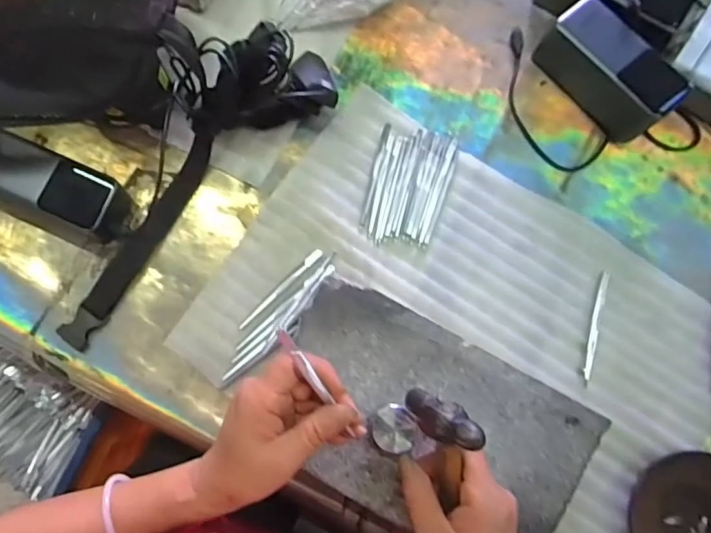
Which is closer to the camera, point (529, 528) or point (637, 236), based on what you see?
point (529, 528)

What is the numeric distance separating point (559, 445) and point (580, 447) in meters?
0.01

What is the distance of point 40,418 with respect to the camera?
2.126ft

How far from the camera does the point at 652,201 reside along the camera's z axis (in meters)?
0.55

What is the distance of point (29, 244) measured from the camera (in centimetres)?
44.6

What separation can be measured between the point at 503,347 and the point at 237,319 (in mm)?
243

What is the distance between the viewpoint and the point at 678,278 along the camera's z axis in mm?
536

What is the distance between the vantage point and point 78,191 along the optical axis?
414 mm

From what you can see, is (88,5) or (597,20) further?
(597,20)

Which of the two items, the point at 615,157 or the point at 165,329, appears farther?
the point at 615,157

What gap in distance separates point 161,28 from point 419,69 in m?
0.26

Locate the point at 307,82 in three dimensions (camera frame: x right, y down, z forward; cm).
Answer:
(-4.4, -16.1, 44.8)

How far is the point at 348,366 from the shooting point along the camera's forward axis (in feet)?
1.35

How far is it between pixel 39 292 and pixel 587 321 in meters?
0.51

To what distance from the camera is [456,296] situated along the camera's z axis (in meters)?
0.49

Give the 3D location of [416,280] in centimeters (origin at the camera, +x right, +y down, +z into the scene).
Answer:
(5.3, 1.3, 49.0)

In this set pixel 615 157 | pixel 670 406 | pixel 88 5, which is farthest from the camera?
pixel 615 157

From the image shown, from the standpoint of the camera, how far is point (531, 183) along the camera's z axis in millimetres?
525

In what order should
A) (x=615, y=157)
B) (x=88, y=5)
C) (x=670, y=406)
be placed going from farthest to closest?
(x=615, y=157)
(x=670, y=406)
(x=88, y=5)

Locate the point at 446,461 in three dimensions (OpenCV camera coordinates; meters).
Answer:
(0.059, 0.134, 0.363)

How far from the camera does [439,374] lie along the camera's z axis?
42.1 centimetres

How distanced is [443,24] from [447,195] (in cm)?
18.9

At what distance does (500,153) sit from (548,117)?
64 millimetres
